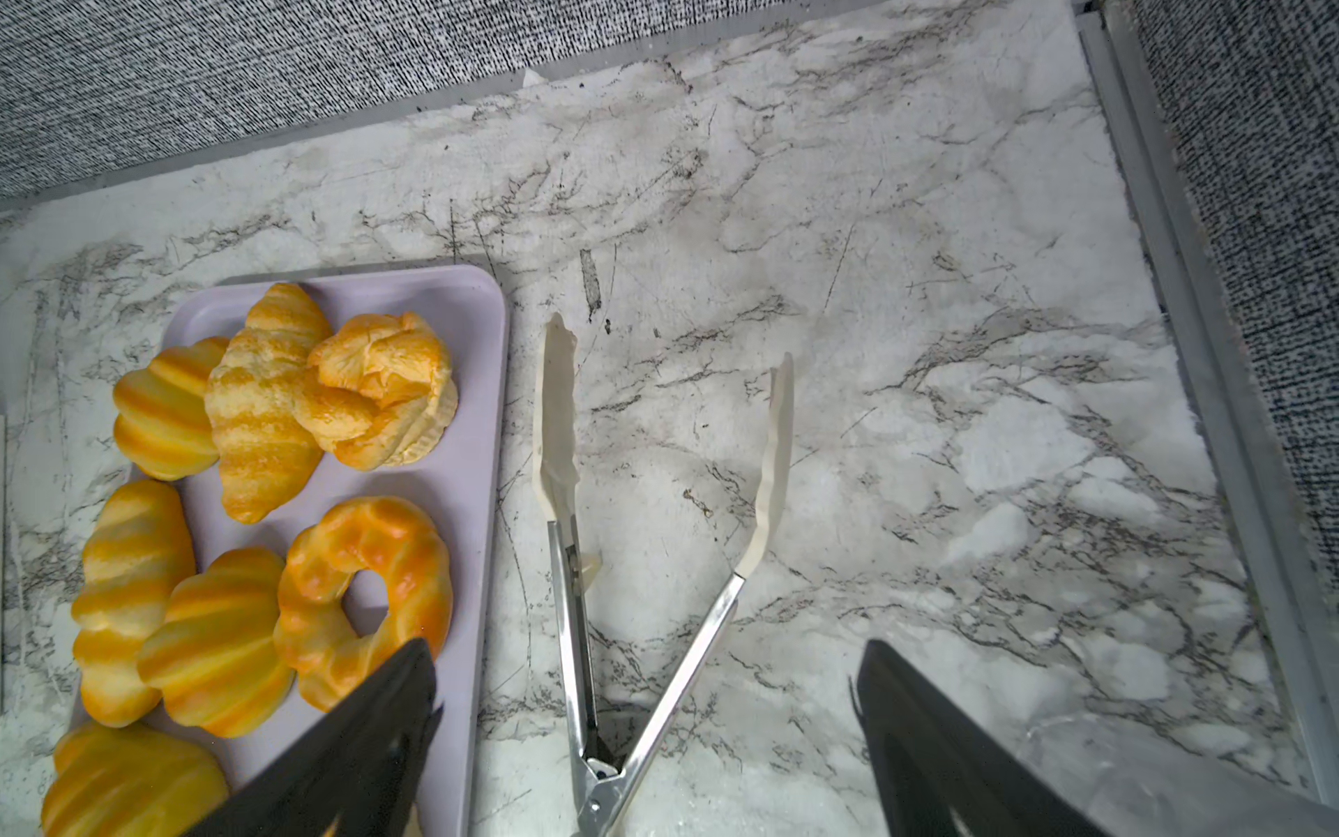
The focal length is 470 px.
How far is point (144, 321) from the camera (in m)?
0.361
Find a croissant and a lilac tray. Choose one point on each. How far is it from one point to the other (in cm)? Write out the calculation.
Croissant: at (267, 448), depth ≈ 27.3 cm
Lilac tray: at (453, 294), depth ≈ 30.4 cm
Offset across the image ≈ 13.2 cm
Depth offset = 30.4 − 27.3 = 3.1 cm
Total distance = √(offset across the image² + depth offset²) = √(13.2² + 3.1²) = 13.6 cm
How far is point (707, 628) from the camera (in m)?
0.220
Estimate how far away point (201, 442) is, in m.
0.293
